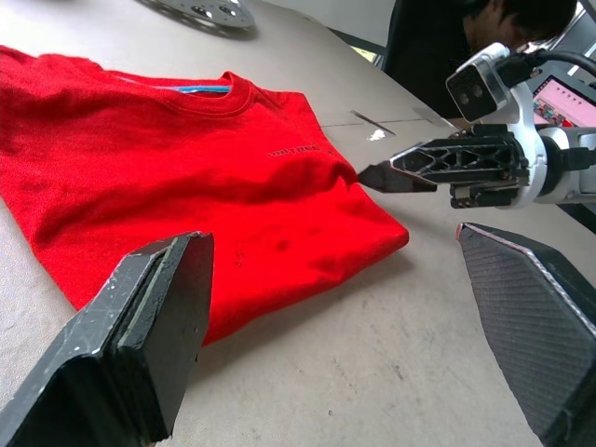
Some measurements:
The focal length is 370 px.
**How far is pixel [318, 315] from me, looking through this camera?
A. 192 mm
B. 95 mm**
A

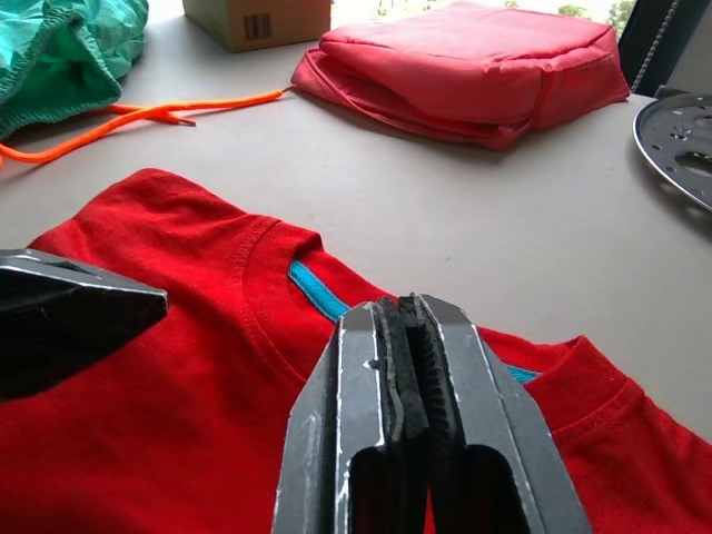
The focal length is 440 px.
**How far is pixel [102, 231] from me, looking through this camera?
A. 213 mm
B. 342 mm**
A

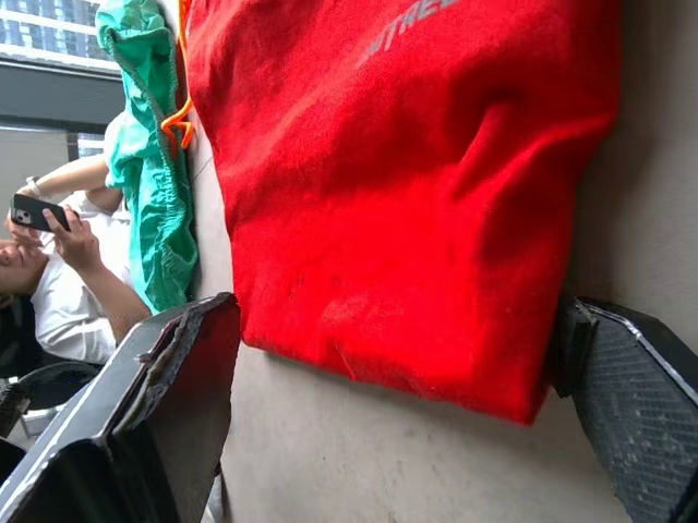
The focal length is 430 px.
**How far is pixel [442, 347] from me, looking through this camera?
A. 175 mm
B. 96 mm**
B

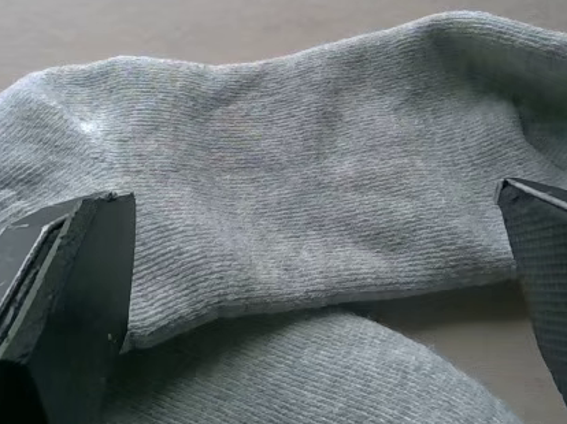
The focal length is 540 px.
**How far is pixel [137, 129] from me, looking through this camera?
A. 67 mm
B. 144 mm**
B

